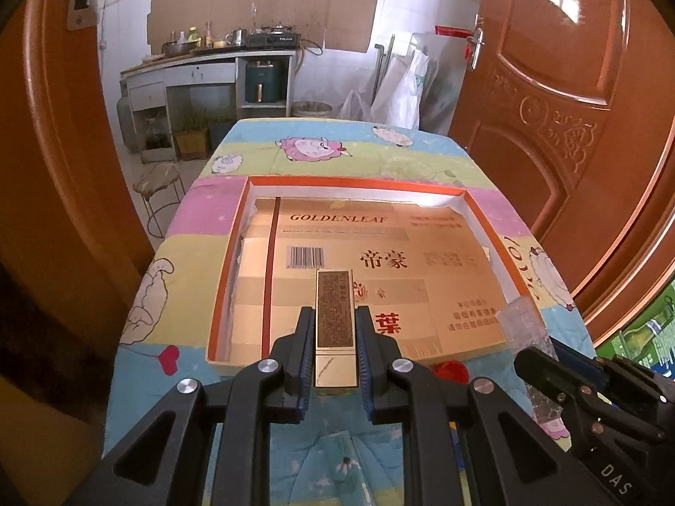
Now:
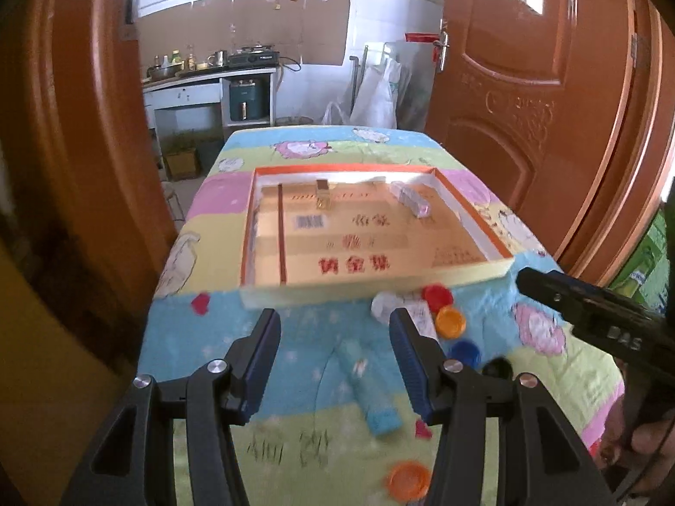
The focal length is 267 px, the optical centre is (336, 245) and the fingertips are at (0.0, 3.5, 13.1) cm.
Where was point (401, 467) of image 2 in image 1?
out of view
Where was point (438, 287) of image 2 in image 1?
[454, 363]
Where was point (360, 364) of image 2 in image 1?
[346, 464]
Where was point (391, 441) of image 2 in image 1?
out of view
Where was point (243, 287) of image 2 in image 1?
[211, 360]
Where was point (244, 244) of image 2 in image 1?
[220, 286]
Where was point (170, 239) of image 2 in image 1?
[143, 265]
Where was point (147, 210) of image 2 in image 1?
[105, 233]
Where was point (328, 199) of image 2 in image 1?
[334, 223]
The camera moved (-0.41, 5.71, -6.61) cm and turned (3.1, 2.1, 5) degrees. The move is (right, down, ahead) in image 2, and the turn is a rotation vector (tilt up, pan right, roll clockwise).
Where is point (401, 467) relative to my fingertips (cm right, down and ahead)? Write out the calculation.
In image 1: out of view, so can't triangulate
Depth by eye ≈ 13.2 cm
Right of the camera ≈ 4.5 cm
Down from the camera ≈ 15.3 cm
Offset = (right, down, depth) − fingertips = (4.5, 15.3, 13.2) − (0.0, 3.5, 13.1) = (4.5, 11.8, 0.1) cm
Is that point where the fingertips would close? no
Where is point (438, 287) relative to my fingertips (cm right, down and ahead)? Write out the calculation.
In image 1: (454, 363)
Lens distortion: too large to triangulate
Depth by eye ≈ 25.1 cm
Right of the camera ≈ 10.2 cm
Down from the camera ≈ 4.2 cm
Offset = (right, down, depth) − fingertips = (10.2, 4.2, 25.1) − (0.0, 3.5, 13.1) = (10.2, 0.7, 12.0) cm
Is that point where the fingertips would close? no
